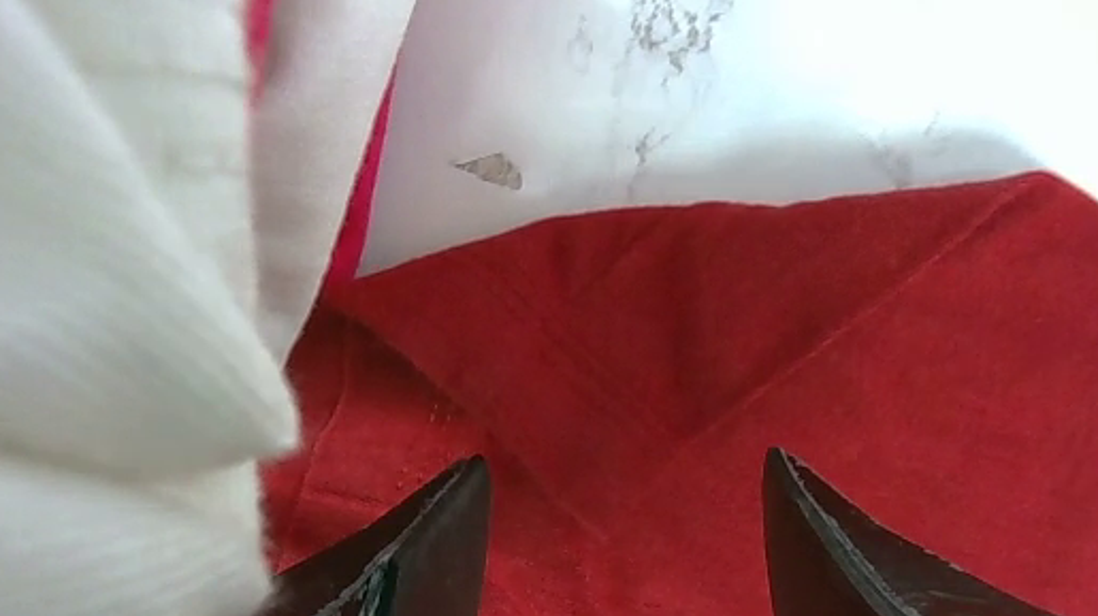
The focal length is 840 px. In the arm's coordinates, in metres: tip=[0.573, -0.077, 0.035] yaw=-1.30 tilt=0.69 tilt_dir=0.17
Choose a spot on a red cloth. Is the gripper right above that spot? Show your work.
Red cloth: pixel (1028, 382)
Going straight down, the gripper lands at: (619, 470)
Gap right in the image ≈ 0.081 m
Gap up in the image ≈ 0.013 m
Image right, in the arm's axes = (cos(yaw), sin(yaw)) = (cos(-1.30), sin(-1.30)) = (0.267, -0.964)
Image up, in the arm's axes = (-sin(yaw), cos(yaw)) = (0.964, 0.267)
Move = gap right × image right + gap up × image up = 0.081 × (0.267, -0.964) + 0.013 × (0.964, 0.267) = (0.034, -0.075) m
Target = tip + move = (0.573, -0.077) + (0.034, -0.075) = (0.607, -0.152) m
Distance to move = √(0.034² + (-0.075)²) = 0.082 m
Lined up (within 0.02 m)? 0.082 ≥ 0.02, so no
